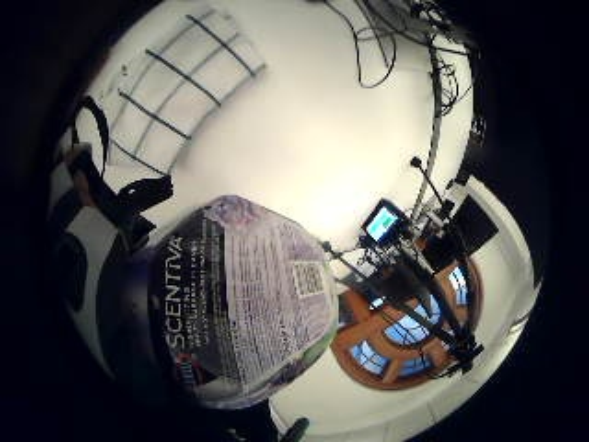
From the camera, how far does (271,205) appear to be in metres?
0.272

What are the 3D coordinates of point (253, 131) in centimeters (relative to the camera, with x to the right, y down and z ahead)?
(-6.4, -11.5, 17.3)

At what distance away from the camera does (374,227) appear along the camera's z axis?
1.421 ft

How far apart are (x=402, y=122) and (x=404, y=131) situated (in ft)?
0.097

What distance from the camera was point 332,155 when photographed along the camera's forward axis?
248 mm

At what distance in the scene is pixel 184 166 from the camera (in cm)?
16.1

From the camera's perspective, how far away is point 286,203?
11.15 inches

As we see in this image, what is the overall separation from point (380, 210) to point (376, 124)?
0.917 feet

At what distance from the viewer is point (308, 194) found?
290 mm

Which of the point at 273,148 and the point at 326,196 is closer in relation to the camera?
the point at 273,148

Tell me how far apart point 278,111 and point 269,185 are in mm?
122

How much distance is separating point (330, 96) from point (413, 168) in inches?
16.13

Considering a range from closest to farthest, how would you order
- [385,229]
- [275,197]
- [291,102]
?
1. [291,102]
2. [275,197]
3. [385,229]

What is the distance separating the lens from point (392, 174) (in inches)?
14.02

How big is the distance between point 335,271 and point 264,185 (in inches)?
26.22

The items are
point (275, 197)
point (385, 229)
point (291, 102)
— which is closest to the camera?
point (291, 102)

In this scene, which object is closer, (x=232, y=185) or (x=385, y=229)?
(x=232, y=185)

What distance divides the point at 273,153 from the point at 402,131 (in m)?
0.323

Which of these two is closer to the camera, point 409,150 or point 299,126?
point 299,126

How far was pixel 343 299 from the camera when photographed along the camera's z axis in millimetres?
1809

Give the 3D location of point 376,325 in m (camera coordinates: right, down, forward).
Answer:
(1.114, 1.616, 1.461)

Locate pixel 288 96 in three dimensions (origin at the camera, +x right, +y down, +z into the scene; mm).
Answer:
(-15, -161, 156)

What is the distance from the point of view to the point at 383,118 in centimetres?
22.5
